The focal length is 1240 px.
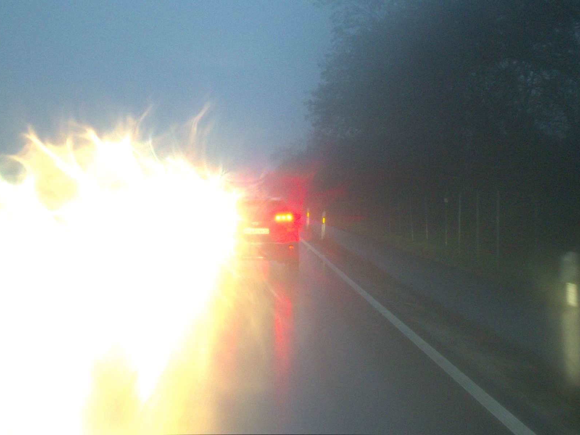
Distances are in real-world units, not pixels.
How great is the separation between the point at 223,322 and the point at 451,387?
543 inches

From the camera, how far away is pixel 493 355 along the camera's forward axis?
13.3 meters

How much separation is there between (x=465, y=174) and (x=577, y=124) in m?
22.8

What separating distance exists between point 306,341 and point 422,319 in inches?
289

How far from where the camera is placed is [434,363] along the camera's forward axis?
12157 millimetres

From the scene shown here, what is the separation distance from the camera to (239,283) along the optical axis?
23881mm

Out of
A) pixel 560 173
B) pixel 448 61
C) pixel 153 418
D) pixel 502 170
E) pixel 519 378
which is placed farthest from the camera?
pixel 502 170

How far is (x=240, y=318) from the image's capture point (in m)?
23.8

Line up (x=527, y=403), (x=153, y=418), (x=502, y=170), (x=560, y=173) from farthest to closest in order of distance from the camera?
(x=502, y=170) > (x=560, y=173) > (x=527, y=403) > (x=153, y=418)

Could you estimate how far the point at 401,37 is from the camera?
31.6 metres

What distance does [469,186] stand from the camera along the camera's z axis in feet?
154

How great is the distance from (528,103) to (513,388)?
25911 mm

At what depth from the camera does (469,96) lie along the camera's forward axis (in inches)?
1471

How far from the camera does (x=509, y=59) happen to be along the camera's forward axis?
28804 mm

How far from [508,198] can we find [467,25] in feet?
55.7

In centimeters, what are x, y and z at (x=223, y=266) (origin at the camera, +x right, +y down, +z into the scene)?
(-128, 93, 2394)

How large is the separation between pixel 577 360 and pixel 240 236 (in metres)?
14.5

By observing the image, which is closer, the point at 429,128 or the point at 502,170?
the point at 429,128

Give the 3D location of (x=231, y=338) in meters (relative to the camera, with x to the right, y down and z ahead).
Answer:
(-1.12, 2.31, 23.87)

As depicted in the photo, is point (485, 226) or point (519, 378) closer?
point (519, 378)

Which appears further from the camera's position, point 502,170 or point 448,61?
point 502,170

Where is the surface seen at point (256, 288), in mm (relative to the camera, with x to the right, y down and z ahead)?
(-660, 1371, 24108)

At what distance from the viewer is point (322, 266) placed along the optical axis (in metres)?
24.0
